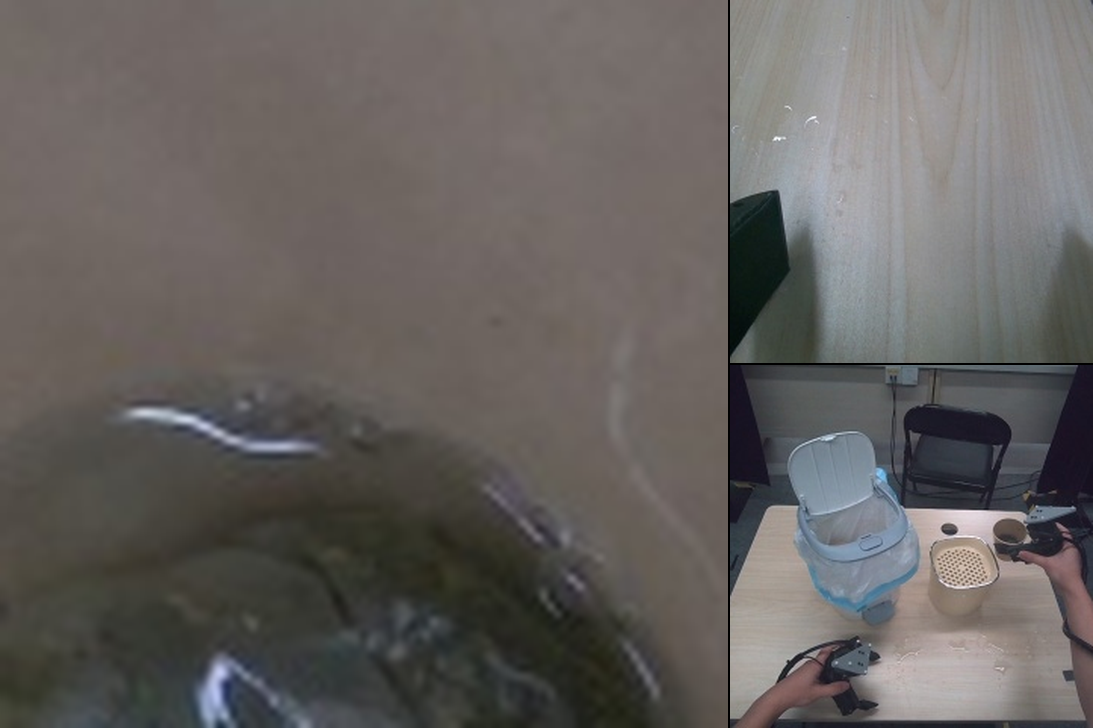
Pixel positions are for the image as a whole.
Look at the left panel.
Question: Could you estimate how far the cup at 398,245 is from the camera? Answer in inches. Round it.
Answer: 5

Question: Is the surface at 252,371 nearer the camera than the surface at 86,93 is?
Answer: No

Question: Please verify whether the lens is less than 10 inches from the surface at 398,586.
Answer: Yes

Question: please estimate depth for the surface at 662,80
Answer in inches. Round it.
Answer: 4

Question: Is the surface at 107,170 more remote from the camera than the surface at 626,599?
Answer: No

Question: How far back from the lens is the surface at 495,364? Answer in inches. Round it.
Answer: 5

